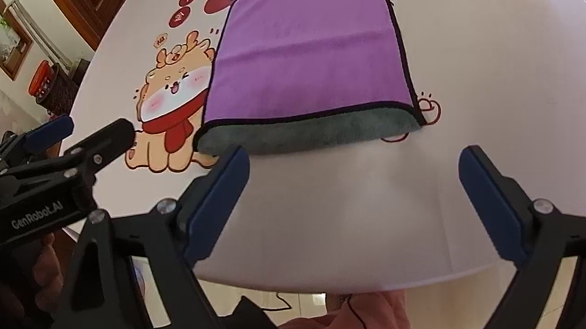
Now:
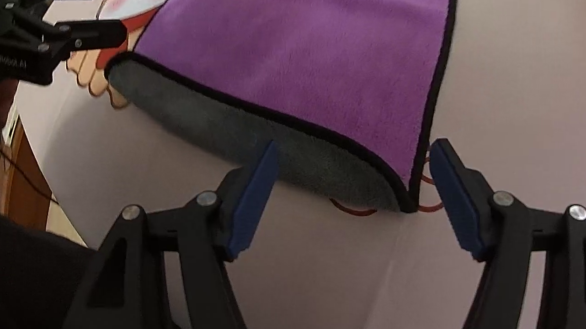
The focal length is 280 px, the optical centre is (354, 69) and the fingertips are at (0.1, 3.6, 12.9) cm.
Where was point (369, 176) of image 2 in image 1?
[397, 114]
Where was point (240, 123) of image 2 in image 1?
[315, 126]
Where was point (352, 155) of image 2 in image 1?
[384, 108]
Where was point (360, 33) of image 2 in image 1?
[355, 55]
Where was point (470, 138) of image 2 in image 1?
[434, 80]
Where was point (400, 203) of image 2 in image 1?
[417, 119]
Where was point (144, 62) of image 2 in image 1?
[227, 122]
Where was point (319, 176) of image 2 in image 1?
[372, 128]
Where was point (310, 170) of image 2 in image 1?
[366, 127]
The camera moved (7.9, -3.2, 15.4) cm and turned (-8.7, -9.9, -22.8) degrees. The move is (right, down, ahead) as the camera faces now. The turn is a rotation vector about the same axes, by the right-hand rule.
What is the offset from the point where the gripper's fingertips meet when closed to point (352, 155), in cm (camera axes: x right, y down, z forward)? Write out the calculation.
Same point in image 1: (384, 108)
Lens distortion: small
With the camera's turn undone = (384, 108) rotated by (8.7, 9.9, 22.8) degrees = (423, 85)
Parallax in x = 423 − 352 = 71 px
Pixels from centre = 423 − 354 = 69 px
Depth = (focal length × move right − pixels from centre × move ahead) / parallax = (280 × 7.9 − 69 × 15.4) / 71 = (2212 − 1062.6) / 71 = 1149.4 / 71 = 16.2 cm
Right of the camera ≈ -0.1 cm
Down from the camera ≈ 5.2 cm
Offset = (right, down, depth) − fingertips = (-0.1, 5.2, 16.2) − (0.1, 3.6, 12.9) = (-0.2, 1.6, 3.3) cm
If I closed now, would that point be between the fingertips? no
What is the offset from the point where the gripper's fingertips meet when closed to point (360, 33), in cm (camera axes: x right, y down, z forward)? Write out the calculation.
Same point in image 1: (355, 55)
Lens distortion: small
With the camera's turn undone = (355, 55) rotated by (8.7, 9.9, 22.8) degrees = (417, 23)
Parallax in x = 417 − 360 = 57 px
Pixels from centre = 417 − 354 = 63 px
Depth = (focal length × move right − pixels from centre × move ahead) / parallax = (280 × 7.9 − 63 × 15.4) / 57 = (2212 − 970.2) / 57 = 1241.8 / 57 = 21.8 cm
Right of the camera = (x − centre x) × depth / focal length = (360 − 354) × 21.8 / 280 = 0.5 cm
Down from the camera = (y − centre y) × depth / focal length = (33 − 69) × 21.8 / 280 = -2.8 cm
Offset = (right, down, depth) − fingertips = (0.5, -2.8, 21.8) − (0.1, 3.6, 12.9) = (0.4, -6.4, 8.9) cm
If I closed now, would that point be between the fingertips? no
